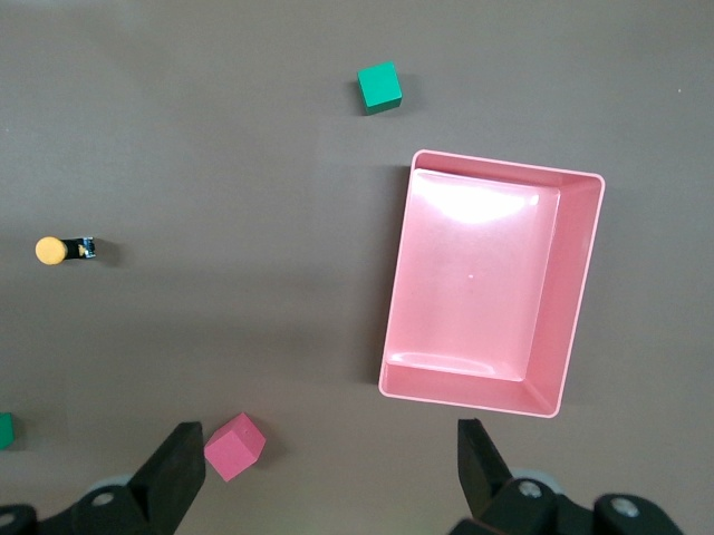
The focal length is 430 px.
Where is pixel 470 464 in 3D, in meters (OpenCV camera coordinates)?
(0.034, 0.060, 0.132)

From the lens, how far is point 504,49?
0.604 m

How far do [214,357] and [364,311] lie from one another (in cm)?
24.4

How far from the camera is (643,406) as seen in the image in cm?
66.4

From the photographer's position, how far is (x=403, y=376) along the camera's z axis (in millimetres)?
631

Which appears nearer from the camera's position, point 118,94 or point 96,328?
point 118,94

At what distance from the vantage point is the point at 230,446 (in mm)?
621

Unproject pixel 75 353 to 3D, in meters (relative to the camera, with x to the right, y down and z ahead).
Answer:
(-0.449, 0.134, 0.676)

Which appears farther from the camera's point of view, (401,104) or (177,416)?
(177,416)

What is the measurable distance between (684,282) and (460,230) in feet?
1.134

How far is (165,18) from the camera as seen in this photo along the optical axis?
610 millimetres

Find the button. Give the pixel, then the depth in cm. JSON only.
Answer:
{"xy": [63, 249], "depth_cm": 58.1}

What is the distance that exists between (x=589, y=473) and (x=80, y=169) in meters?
0.916

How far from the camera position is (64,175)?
641mm

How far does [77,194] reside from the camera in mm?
644

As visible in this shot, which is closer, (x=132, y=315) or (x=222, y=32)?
(x=222, y=32)

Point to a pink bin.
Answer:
[580, 302]

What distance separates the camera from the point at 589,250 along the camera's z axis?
541 millimetres

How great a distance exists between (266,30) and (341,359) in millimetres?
494
